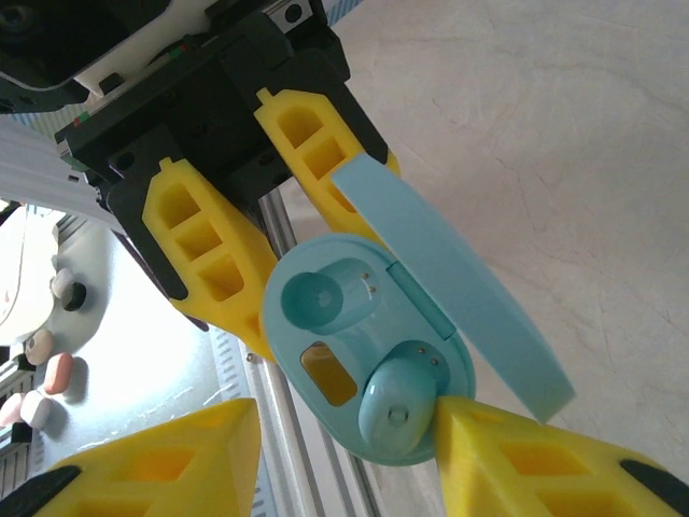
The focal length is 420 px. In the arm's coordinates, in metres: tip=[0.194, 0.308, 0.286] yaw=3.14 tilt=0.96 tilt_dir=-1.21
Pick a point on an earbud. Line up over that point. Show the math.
Earbud: pixel (398, 403)
Where the gripper would land: (353, 420)
Gap right in the picture ≈ 0.013 m
Gap up in the picture ≈ 0.003 m
Picture right, in the arm's axes = (cos(yaw), sin(yaw)) = (cos(3.14), sin(3.14)) = (-1.000, 0.002)
Picture up, in the arm's axes = (-sin(yaw), cos(yaw)) = (-0.002, -1.000)
Move = gap right * picture right + gap up * picture up = 0.013 * (-1.000, 0.002) + 0.003 * (-0.002, -1.000) = (-0.013, -0.003) m
New position = tip + move = (0.194, 0.308) + (-0.013, -0.003) = (0.181, 0.305) m
Distance to move = sqrt((-0.013)^2 + (-0.003)^2) = 0.013 m
Lined up to begin with (within 0.02 m)? 0.013 < 0.02, so yes
